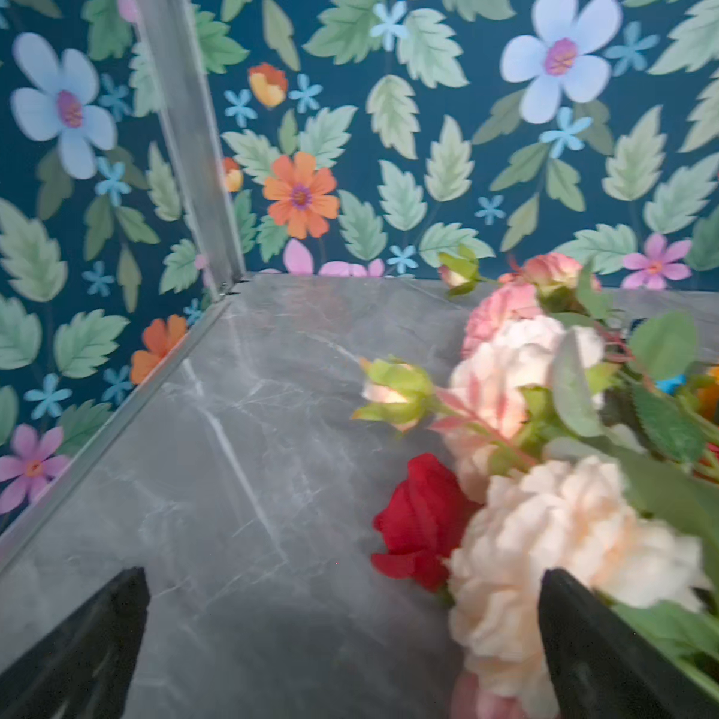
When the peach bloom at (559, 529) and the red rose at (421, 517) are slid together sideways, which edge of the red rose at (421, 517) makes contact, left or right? Right.
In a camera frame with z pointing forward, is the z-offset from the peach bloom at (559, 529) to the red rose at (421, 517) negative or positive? Positive.
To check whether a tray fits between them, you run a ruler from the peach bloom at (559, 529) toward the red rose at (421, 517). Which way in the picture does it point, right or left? Left.
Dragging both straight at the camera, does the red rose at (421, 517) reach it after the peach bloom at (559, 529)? Yes.
